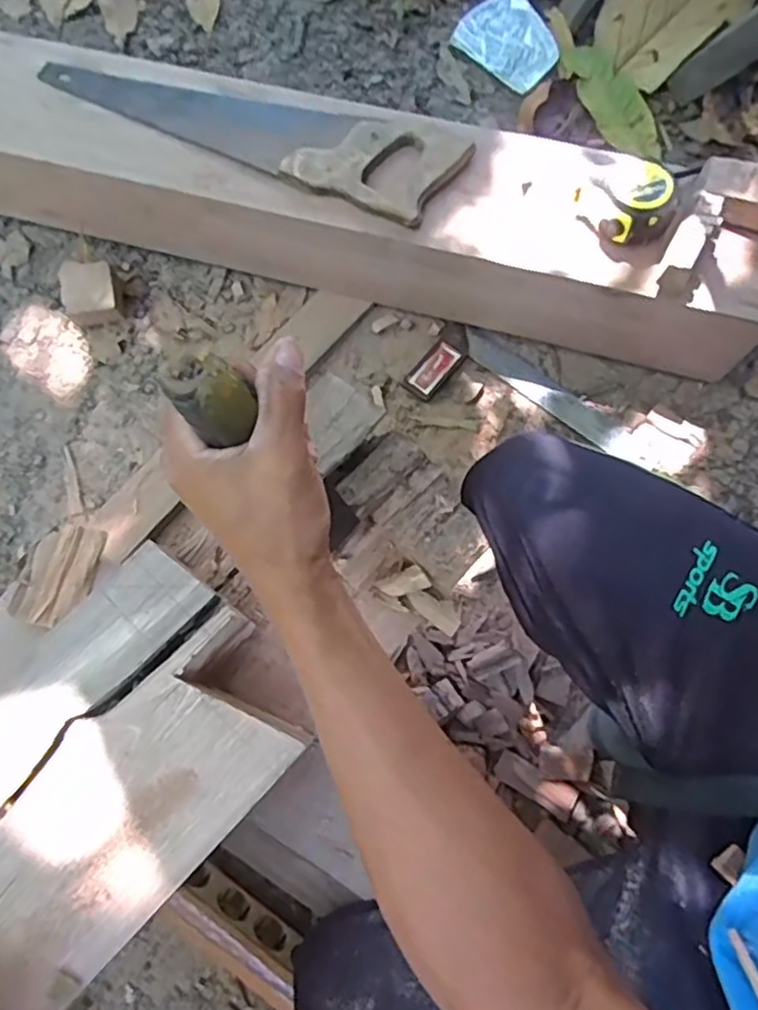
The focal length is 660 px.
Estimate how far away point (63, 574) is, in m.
0.587
